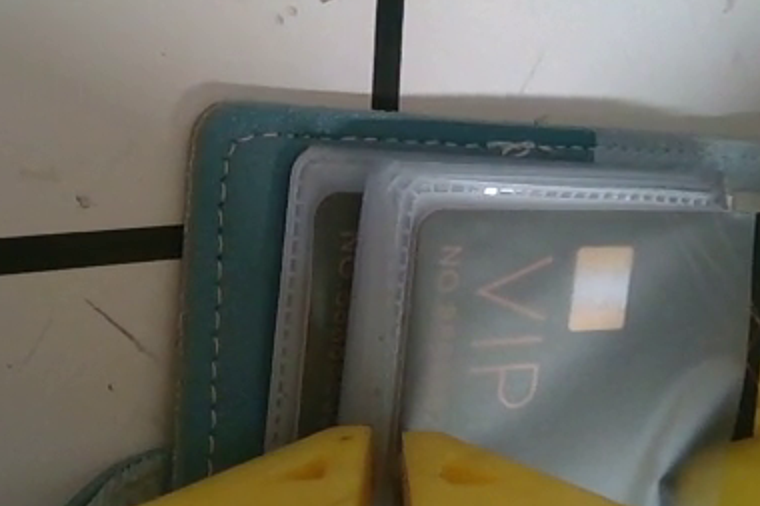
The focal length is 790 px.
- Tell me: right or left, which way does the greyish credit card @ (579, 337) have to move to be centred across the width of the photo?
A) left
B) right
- A
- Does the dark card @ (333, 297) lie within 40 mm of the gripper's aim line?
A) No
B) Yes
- B
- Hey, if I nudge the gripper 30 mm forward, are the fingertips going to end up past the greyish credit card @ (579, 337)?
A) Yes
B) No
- A
